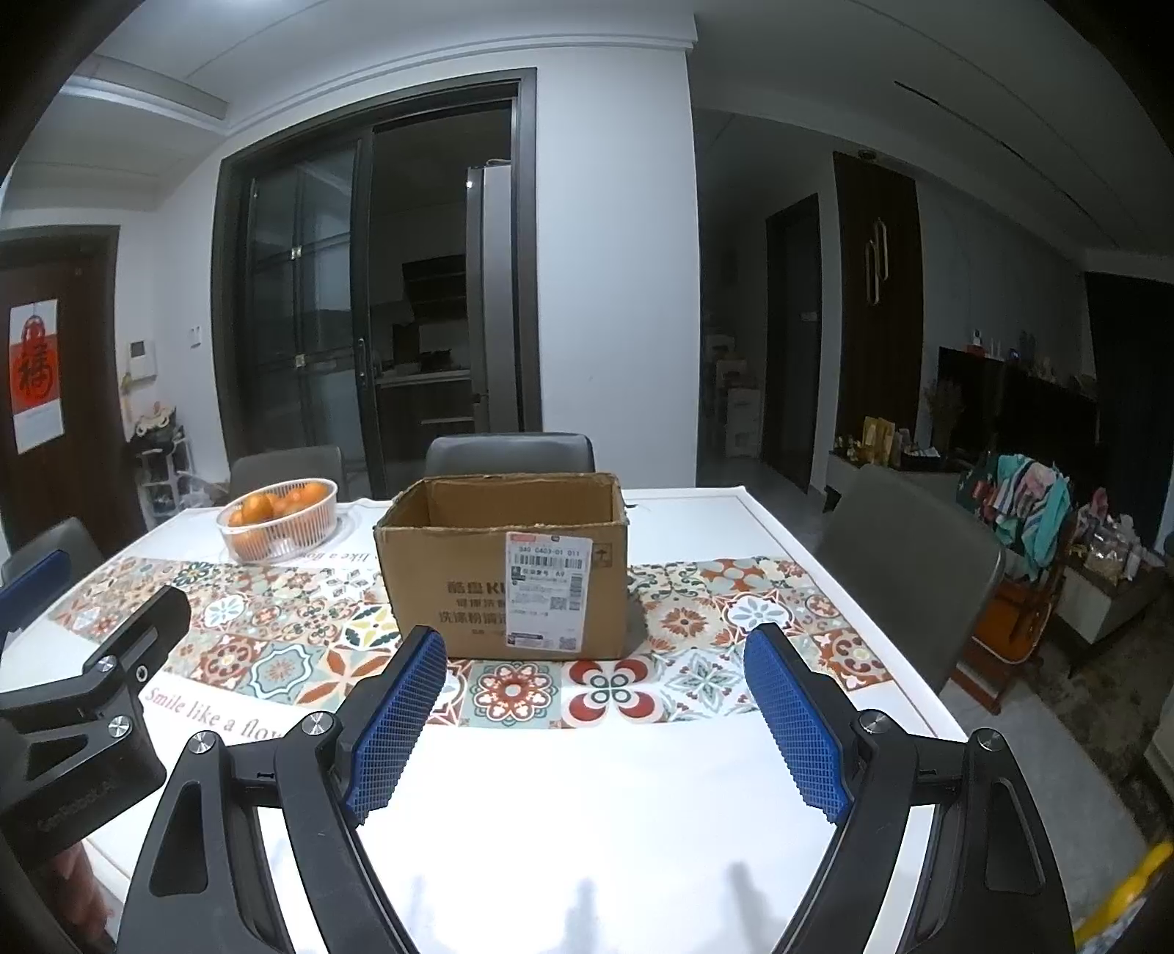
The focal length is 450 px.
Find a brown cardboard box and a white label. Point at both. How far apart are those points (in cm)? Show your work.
Brown cardboard box: at (442, 534), depth ≈ 37.9 cm
White label: at (548, 571), depth ≈ 39.4 cm
Difference in the image plane ≈ 9.8 cm
Depth difference = 39.4 - 37.9 = 1.5 cm
Straight-line distance = √(difference in the image plane² + depth difference²) = √(9.8² + 1.5²) = 9.9 cm
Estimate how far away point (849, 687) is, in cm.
36.7
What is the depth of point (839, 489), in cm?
239.2
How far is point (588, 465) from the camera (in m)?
0.909
